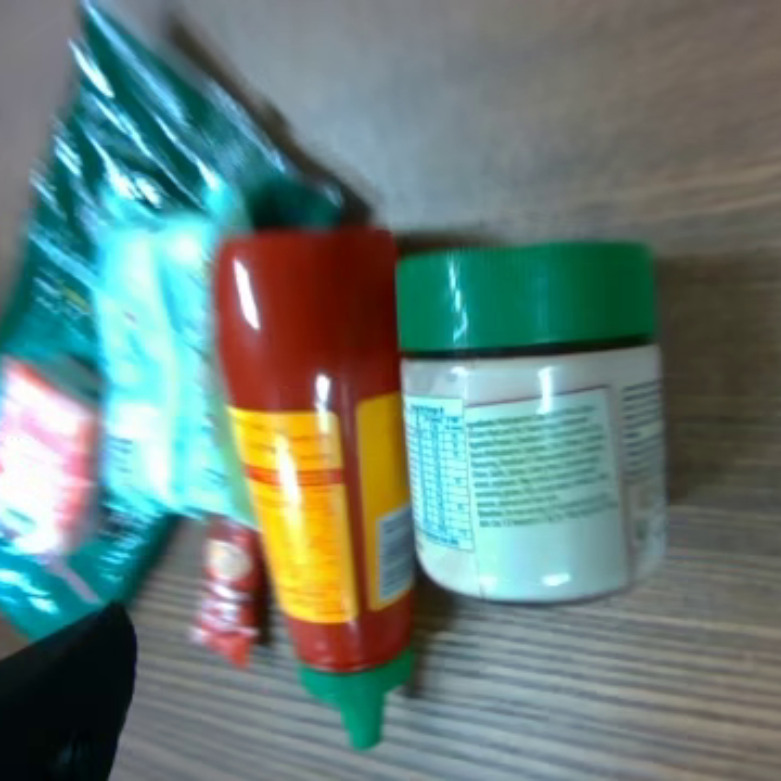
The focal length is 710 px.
**Question:** the 3d offset from hand to the green lid at column 545, row 293 in hand frame
Report lengths in cm.
**Answer:** Go 1.6 cm right, 2.6 cm up and 7.7 cm forward.

